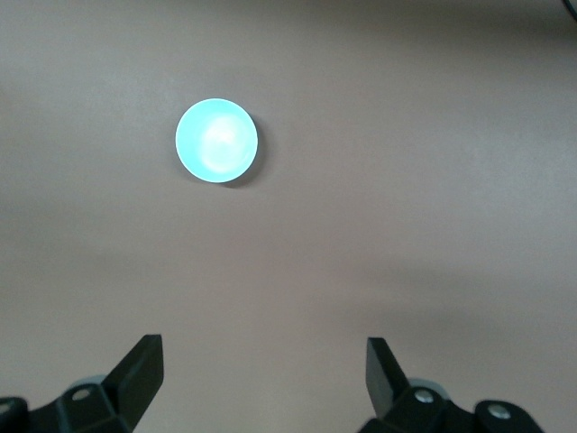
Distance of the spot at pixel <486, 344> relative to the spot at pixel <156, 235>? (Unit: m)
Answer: 0.573 m.
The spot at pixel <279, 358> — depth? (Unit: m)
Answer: 0.588 m.
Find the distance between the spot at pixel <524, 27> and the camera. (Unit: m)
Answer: 0.515 m.
